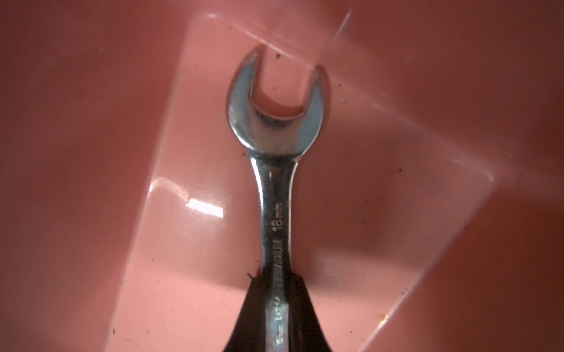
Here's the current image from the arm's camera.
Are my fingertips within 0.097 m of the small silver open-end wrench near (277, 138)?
yes
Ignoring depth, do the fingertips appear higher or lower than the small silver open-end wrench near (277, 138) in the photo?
lower
